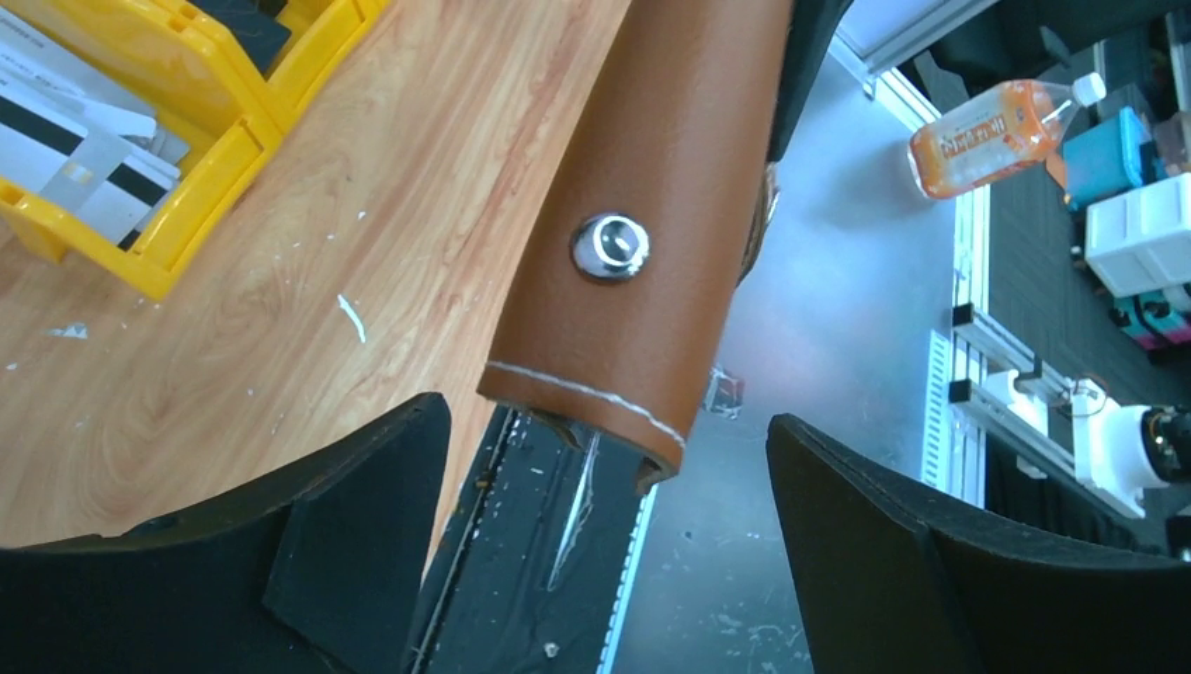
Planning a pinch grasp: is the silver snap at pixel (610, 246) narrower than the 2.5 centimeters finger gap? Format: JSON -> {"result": true}
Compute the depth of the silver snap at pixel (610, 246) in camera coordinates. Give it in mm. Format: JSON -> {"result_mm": 99}
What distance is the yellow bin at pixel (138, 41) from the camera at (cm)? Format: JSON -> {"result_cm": 30.6}
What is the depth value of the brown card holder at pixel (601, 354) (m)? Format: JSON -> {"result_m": 0.098}
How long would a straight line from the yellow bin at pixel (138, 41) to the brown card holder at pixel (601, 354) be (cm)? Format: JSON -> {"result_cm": 35.2}
